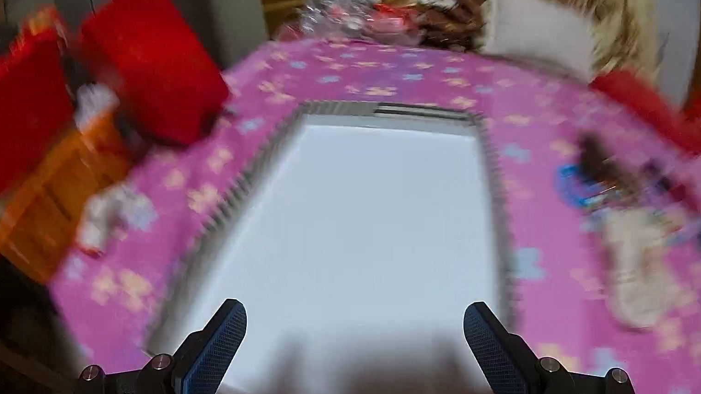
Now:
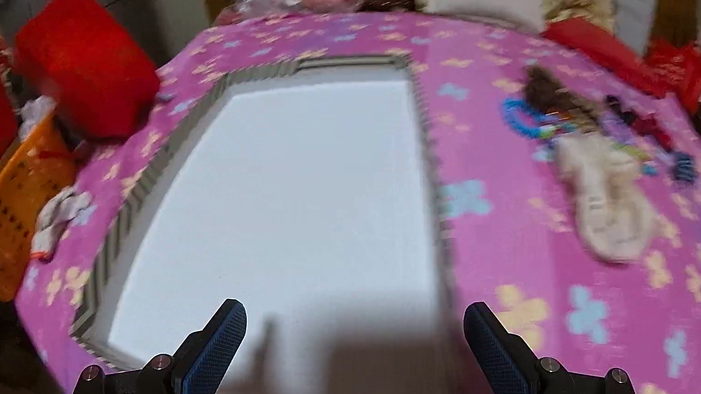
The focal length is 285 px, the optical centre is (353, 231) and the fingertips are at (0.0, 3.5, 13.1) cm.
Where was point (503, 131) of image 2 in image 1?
[557, 200]
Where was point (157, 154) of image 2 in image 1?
[236, 177]
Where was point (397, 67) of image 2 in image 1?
[468, 124]
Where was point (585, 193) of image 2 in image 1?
[621, 267]
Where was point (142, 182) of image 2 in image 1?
[222, 204]
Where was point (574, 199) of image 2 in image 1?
[611, 270]
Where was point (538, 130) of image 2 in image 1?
[588, 200]
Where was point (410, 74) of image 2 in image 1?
[483, 135]
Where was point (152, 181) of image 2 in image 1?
[232, 205]
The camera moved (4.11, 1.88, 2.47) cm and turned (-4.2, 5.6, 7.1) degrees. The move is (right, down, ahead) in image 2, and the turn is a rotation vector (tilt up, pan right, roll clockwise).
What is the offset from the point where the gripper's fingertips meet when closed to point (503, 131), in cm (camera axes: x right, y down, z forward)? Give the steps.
Match in image 1: (557, 200)
Lens distortion: too large to triangulate
Depth ~ 23.2 cm
Right of the camera ~ 14.2 cm
Down from the camera ~ -9.5 cm
From the fingertips = (right, down, depth) - fingertips = (14.2, -9.5, 23.2) - (0.0, 3.5, 13.1) = (14.2, -13.0, 10.1) cm
Between the fingers? no
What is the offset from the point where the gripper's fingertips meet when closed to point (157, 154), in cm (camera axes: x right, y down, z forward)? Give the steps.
Match in image 1: (236, 177)
Lens distortion: too large to triangulate
Depth ~ 20.8 cm
Right of the camera ~ -18.0 cm
Down from the camera ~ -7.0 cm
From the fingertips = (right, down, depth) - fingertips = (-18.0, -7.0, 20.8) - (0.0, 3.5, 13.1) = (-18.0, -10.5, 7.7) cm
Between the fingers? no
